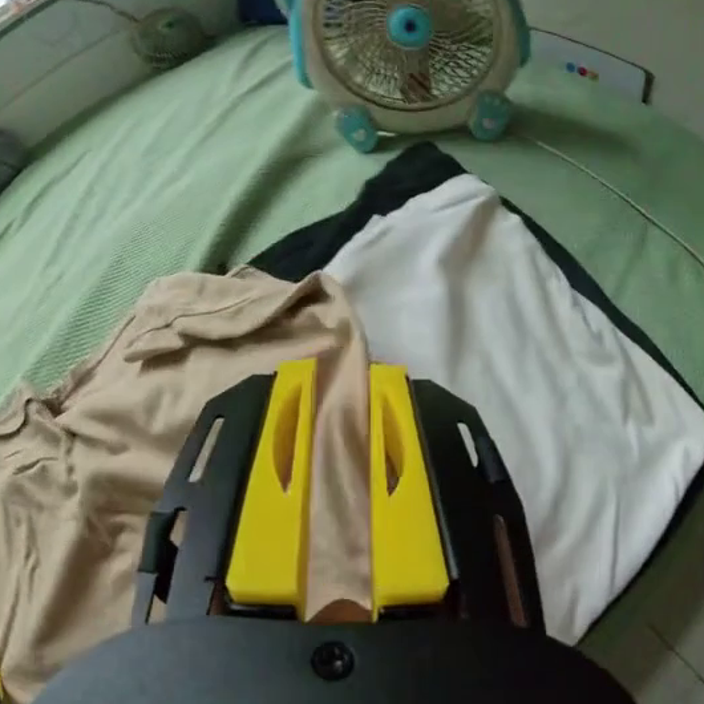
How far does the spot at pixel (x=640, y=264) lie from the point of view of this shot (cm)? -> around 30.2 cm
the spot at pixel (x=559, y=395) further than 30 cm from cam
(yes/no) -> no
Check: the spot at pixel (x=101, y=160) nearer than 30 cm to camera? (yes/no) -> no
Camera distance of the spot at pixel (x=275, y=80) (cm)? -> around 61.4 cm
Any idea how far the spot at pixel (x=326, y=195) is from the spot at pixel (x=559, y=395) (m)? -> around 0.309 m
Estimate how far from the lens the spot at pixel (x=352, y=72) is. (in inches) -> around 14.9 in
